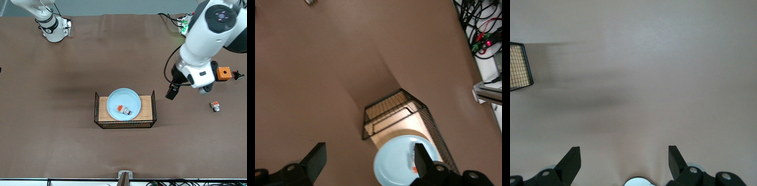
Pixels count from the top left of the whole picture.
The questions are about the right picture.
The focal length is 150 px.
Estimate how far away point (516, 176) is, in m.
0.10
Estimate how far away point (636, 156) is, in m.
0.71
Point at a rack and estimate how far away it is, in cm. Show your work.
Location: (518, 66)
Edges: (521, 43), (521, 87)
Apparent span = 87 − 43 = 44 px
Real span ≈ 17.0 cm
Depth = focal length × real span / apparent span = 150 × 17.0 / 44 = 58.0 cm
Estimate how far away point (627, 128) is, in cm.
67.0
